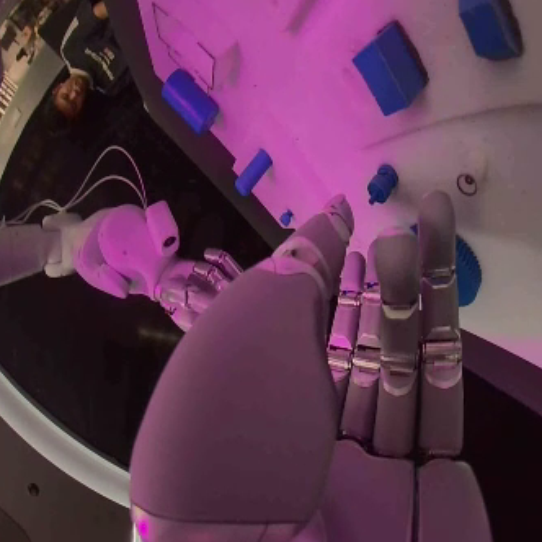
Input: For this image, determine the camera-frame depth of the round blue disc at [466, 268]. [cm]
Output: 9.6cm.
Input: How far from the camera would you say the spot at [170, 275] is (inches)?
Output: 11.5in.
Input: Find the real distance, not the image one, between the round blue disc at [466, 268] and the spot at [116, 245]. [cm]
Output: 36.5cm.
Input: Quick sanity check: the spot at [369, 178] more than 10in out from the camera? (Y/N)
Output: N.
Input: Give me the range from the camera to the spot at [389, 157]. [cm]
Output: 11.1cm.
